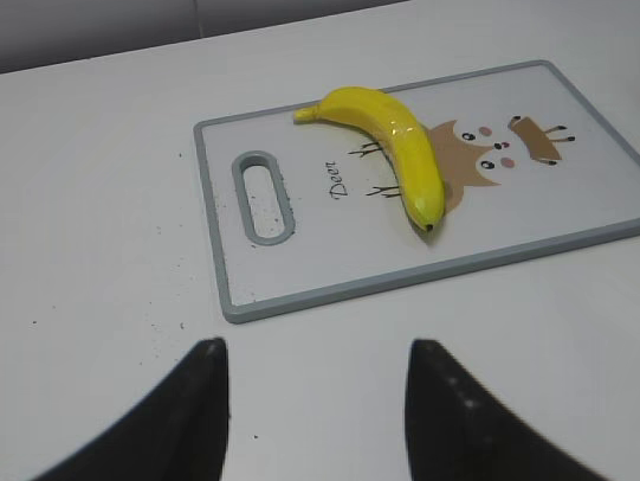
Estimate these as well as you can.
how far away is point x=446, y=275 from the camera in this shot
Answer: 423 mm.
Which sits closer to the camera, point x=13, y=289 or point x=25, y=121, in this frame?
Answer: Point x=13, y=289.
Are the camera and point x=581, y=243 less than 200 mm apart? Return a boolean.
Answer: False
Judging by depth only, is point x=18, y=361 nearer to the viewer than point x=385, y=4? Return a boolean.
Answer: True
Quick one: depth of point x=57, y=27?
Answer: 628 mm.
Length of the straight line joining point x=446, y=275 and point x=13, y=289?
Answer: 316 mm.
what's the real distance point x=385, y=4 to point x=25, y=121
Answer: 430 mm.
